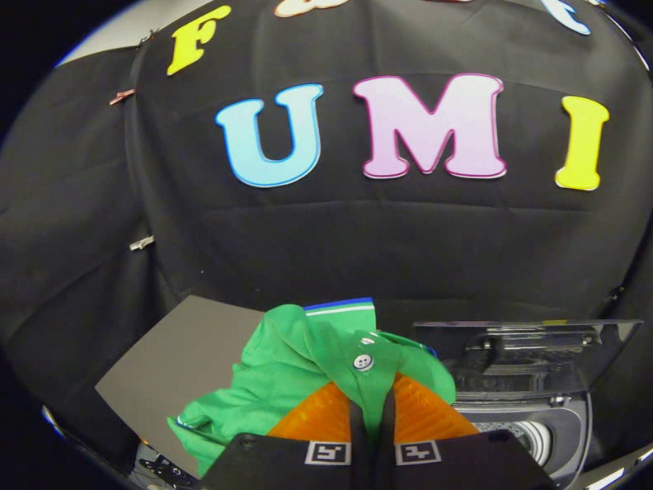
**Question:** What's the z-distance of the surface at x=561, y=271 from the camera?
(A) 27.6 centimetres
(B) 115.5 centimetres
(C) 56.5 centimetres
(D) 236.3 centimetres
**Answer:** (C) 56.5 centimetres

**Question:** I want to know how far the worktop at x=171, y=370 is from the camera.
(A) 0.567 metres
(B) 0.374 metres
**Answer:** (B) 0.374 metres

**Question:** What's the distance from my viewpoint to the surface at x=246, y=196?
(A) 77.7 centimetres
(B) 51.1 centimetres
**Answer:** (A) 77.7 centimetres

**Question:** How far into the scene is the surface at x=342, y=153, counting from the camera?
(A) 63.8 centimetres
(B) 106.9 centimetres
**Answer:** (A) 63.8 centimetres

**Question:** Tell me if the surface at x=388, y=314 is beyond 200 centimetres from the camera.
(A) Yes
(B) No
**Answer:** (B) No

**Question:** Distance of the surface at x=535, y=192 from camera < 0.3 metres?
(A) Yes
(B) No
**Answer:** (B) No

